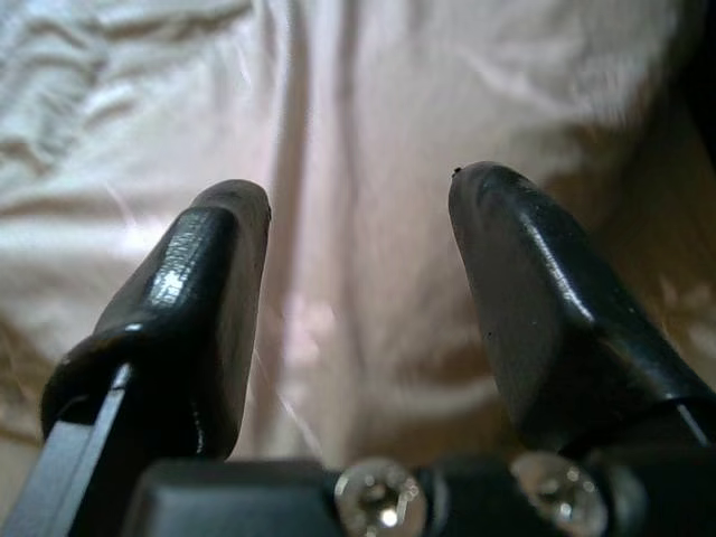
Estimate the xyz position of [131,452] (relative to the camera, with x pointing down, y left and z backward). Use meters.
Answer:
(0.026, 0.031, -0.061)

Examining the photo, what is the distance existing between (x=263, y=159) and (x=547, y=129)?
0.579 ft

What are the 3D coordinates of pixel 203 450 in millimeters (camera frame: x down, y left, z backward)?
(28, 23, -66)

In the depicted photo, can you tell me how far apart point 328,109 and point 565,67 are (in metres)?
0.16

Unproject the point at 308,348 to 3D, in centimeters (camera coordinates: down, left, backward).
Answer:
(4.0, 2.3, -20.8)

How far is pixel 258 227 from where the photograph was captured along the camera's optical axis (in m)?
0.09

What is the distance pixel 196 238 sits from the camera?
0.214 ft

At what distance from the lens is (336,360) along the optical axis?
0.20m

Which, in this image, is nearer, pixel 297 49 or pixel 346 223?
pixel 346 223

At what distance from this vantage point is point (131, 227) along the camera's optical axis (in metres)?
0.28

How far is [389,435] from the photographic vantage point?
7.42 inches

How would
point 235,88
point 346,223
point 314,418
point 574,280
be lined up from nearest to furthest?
point 574,280, point 314,418, point 346,223, point 235,88

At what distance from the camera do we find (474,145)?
262mm

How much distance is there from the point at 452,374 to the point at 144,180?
0.767ft

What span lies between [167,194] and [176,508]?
0.27 m

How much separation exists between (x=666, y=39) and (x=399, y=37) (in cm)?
17.9

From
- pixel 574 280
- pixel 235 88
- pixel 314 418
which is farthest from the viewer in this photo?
pixel 235 88

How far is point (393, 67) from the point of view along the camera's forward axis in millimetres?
311

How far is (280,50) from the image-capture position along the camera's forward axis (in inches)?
13.52

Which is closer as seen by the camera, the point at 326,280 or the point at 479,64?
the point at 326,280

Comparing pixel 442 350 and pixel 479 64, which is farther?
pixel 479 64

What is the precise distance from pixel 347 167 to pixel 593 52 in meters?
0.18

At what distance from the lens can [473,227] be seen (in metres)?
0.09
